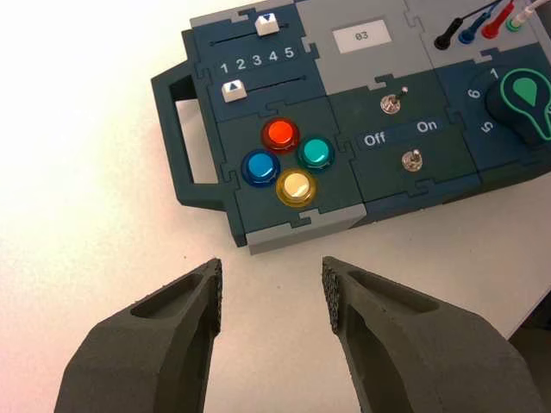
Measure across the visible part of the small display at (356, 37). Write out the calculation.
True size ≈ 4.9 cm
Edges: (336, 42), (387, 30)
Apparent size = √((387 - 336)² + (42 - 30)²) = 52 px
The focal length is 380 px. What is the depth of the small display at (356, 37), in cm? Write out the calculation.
Depth = focal length · true size / apparent size = 380 · 4.9 / 52 = 35.8 cm
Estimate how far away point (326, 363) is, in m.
0.363
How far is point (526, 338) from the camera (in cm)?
65.9
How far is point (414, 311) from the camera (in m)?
0.089
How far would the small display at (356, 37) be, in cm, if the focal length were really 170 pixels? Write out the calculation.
Depth = focal length · true size / apparent size = 170 · 4.9 / 52 = 16.0 cm
